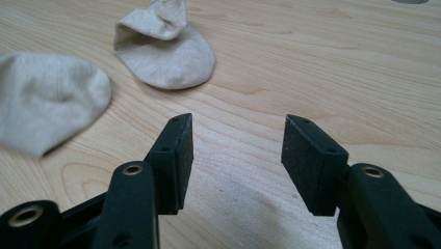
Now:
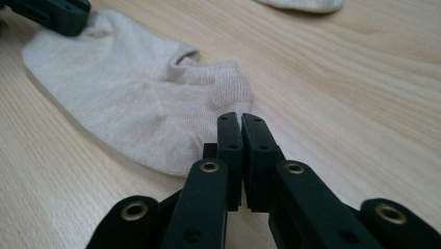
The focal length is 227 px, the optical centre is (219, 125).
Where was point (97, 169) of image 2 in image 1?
out of view
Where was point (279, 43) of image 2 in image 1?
[164, 116]
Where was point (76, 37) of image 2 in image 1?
out of view
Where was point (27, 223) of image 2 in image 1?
out of view
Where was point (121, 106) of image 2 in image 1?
out of view
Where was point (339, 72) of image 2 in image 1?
[219, 142]
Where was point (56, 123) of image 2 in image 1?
out of view
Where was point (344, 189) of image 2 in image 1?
out of view
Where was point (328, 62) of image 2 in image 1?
[209, 132]
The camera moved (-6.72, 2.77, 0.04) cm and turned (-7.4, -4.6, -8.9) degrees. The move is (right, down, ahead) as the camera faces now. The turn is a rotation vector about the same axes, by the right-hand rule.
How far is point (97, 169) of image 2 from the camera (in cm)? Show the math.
Match in image 1: out of view, so can't triangulate
Estimated depth ~ 11.4 cm
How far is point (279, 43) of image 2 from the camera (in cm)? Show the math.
Match in image 1: (164, 116)
Lens distortion: small
With the camera's turn undone = (164, 116) rotated by (7.4, 4.6, 8.9) degrees = (187, 80)
Shift in x = 187 - 279 = -92 px
Pixels from centre = 187 - 219 = -32 px
Depth = (focal length * move right - pixels from centre * move ahead) / shift = (227 * (-6.72) - (-32) * 0.04) / (-92) = (-1525.44 - (-1.28)) / (-92) = -1524.16 / (-92) = 16.6 cm
